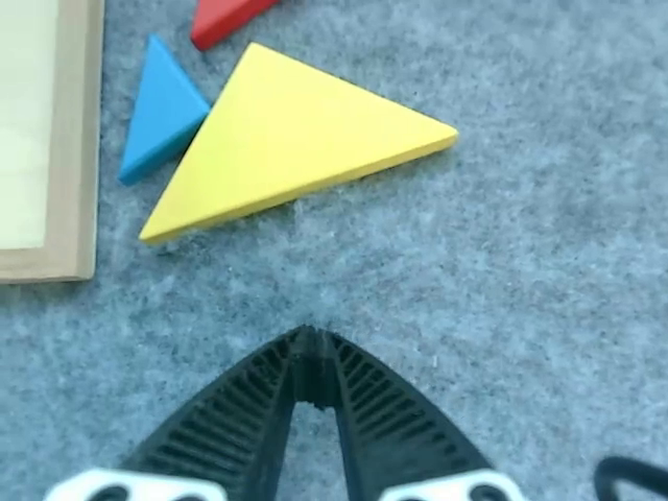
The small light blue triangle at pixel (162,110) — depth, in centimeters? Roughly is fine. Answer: 14 centimeters.
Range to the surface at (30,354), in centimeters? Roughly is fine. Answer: 14 centimeters.
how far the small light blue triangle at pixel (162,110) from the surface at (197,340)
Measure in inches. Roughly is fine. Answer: 3 inches.
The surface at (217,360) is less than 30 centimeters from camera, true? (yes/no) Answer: Yes.
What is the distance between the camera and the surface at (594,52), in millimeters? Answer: 139 millimeters.
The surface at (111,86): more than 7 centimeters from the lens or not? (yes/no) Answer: Yes.
